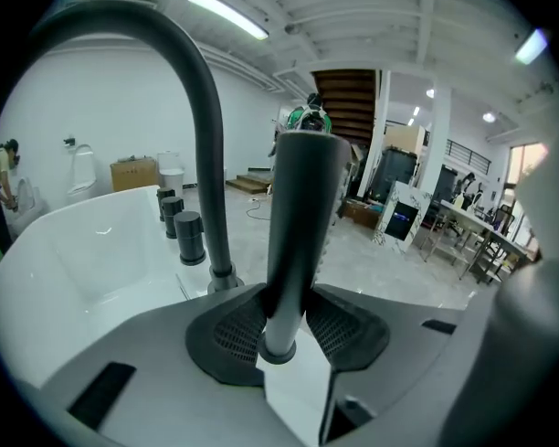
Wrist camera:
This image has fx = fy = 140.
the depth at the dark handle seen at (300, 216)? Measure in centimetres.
Roughly 6.5 cm.

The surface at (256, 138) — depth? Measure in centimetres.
That's 323.1 cm.

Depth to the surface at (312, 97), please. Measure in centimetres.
I'd say 124.8 cm.

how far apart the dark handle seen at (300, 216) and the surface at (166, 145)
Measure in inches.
Around 114.8 in.

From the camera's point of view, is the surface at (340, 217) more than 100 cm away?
yes

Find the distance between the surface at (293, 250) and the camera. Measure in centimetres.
I'd say 7.0 cm.

